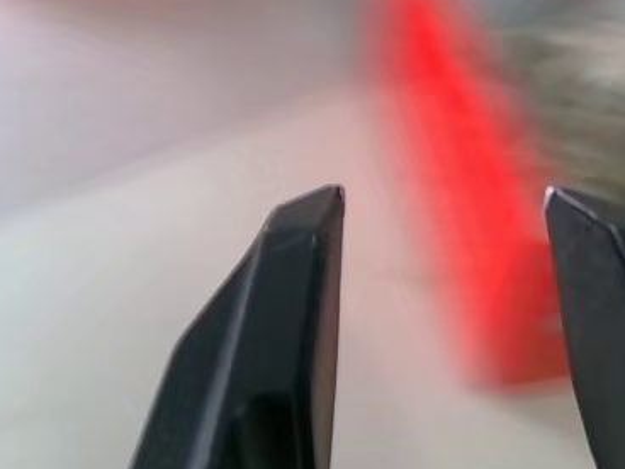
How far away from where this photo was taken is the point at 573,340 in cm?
8.7

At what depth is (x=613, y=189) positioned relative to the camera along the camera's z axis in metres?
0.232

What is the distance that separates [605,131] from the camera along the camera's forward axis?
0.234 m

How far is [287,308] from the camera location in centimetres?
6.9

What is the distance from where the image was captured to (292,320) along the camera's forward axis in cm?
6.8

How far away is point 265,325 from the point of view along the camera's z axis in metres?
0.068

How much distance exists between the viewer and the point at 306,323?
6.8 cm
